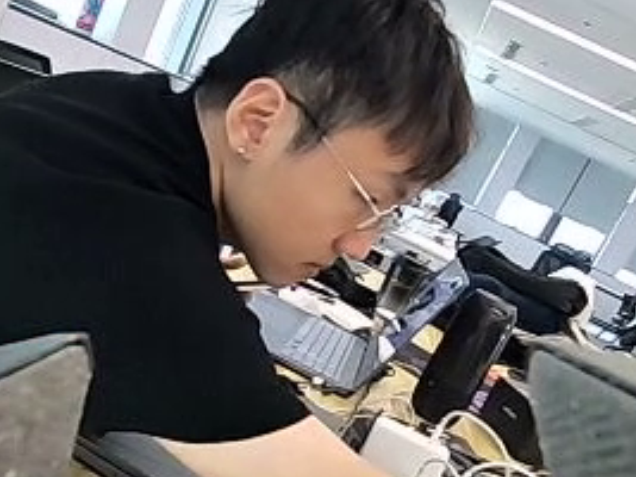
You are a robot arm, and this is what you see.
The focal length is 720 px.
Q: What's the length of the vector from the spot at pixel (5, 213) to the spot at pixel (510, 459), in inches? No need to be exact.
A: About 35 inches.
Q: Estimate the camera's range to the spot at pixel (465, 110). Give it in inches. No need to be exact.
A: Roughly 24 inches from the viewpoint.
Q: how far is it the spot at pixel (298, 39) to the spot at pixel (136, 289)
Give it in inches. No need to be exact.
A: roughly 10 inches
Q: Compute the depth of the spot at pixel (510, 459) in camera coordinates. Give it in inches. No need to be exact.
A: I'd estimate 44 inches.
